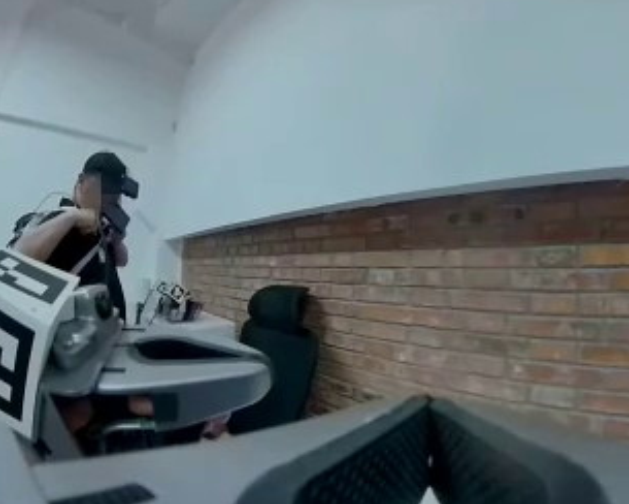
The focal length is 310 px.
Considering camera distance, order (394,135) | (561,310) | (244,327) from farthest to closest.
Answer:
(244,327) → (394,135) → (561,310)

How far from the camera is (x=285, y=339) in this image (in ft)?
3.80

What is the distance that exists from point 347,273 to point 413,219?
321mm

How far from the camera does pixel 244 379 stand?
193 millimetres

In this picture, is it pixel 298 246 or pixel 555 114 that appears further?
pixel 298 246

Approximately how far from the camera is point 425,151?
2.363 ft

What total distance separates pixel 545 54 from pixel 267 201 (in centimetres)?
106.0

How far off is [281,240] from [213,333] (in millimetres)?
479

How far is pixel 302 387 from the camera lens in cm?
102.1

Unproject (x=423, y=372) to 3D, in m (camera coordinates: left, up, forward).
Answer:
(-0.297, -0.357, 0.840)

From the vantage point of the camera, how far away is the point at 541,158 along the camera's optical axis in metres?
0.49

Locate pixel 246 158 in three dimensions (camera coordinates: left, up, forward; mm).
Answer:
(318, 415, 1464)

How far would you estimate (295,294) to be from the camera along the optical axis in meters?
1.14

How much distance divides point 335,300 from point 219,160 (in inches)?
41.25

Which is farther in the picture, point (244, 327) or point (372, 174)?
point (244, 327)

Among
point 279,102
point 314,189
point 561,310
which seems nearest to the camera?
point 561,310

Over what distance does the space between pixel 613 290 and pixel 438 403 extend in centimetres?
68.4

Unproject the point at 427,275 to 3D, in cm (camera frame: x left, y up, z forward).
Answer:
(-31.5, -6.9, 84.8)

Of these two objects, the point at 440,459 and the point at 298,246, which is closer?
the point at 440,459

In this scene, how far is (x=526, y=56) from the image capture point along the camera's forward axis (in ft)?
1.71

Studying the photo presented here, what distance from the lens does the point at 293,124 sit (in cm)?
118.9

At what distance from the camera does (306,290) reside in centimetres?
117.6

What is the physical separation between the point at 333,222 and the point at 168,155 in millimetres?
2081
